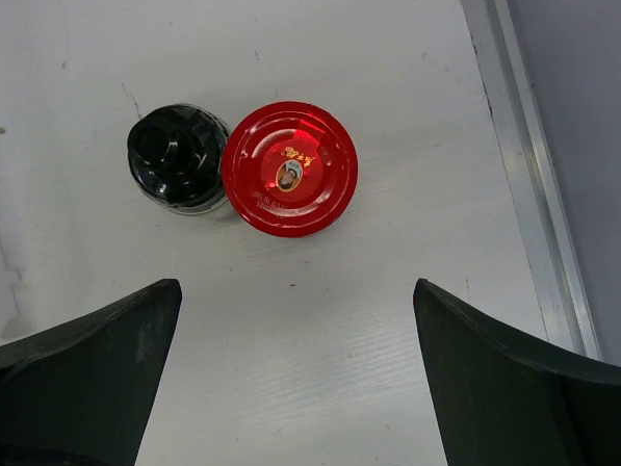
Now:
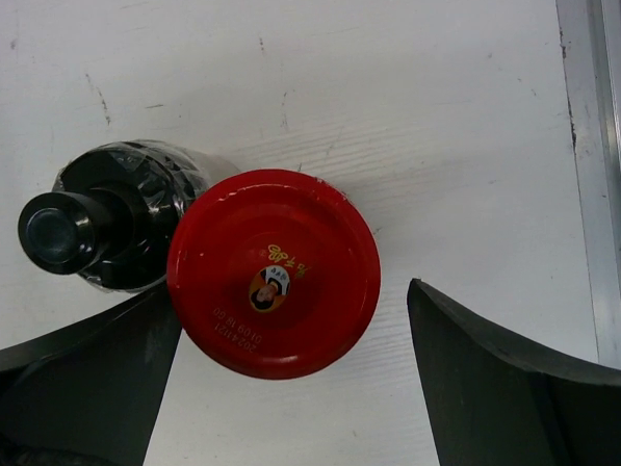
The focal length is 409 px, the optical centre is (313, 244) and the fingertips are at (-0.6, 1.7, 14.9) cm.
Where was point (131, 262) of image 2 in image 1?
[188, 180]
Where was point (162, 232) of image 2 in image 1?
[210, 158]
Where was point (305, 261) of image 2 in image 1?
[310, 155]
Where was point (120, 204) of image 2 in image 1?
[184, 136]
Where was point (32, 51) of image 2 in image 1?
[79, 69]
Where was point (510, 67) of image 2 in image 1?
[439, 62]
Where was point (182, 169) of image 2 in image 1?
[219, 119]
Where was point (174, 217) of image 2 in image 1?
[217, 148]
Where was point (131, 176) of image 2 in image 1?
[188, 122]
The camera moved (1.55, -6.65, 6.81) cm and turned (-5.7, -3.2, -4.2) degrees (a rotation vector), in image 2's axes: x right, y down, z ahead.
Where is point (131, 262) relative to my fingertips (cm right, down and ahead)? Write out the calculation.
Same point in image 1: (188, 180)
Lens distortion: small
Corrected for the turn = (188, 180) rotated by (5.7, 3.2, 4.2) degrees = (217, 131)
Shift in y = 131 - 262 = -131 px
Pixels from centre = 131 - 244 = -113 px
Depth = (focal length * move down - pixels from centre * move ahead) / shift = (409 * (-6.65) - (-113) * 6.81) / (-131) = (-2719.85 - (-769.53)) / (-131) = -1950.32 / (-131) = 14.9 cm
Right of the camera = (x - centre x) * depth / focal length = (131 - 313) * 14.9 / 409 = -6.6 cm
Down from the camera = (y - centre y) * depth / focal length = (262 - 244) * 14.9 / 409 = 0.7 cm
From the fingertips = (right, down, depth) - fingertips = (-6.6, 0.7, 14.9) - (-0.6, 1.7, 14.9) = (-6.0, -1.0, 0.0) cm
Between the fingers? no
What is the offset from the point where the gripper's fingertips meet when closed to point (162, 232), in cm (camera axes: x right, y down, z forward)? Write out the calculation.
Same point in image 1: (210, 158)
Lens distortion: small
Corrected for the turn = (210, 158) rotated by (5.7, 3.2, 4.2) degrees = (240, 109)
Shift in y = 109 - 232 = -123 px
Pixels from centre = 109 - 244 = -135 px
Depth = (focal length * move down - pixels from centre * move ahead) / shift = (409 * (-6.65) - (-135) * 6.81) / (-123) = (-2719.85 - (-919.35)) / (-123) = -1800.5 / (-123) = 14.6 cm
Right of the camera = (x - centre x) * depth / focal length = (162 - 313) * 14.6 / 409 = -5.4 cm
Down from the camera = (y - centre y) * depth / focal length = (232 - 244) * 14.6 / 409 = -0.4 cm
From the fingertips = (right, down, depth) - fingertips = (-5.4, -0.4, 14.6) - (-0.6, 1.7, 14.9) = (-4.8, -2.1, -0.3) cm
Between the fingers? maybe
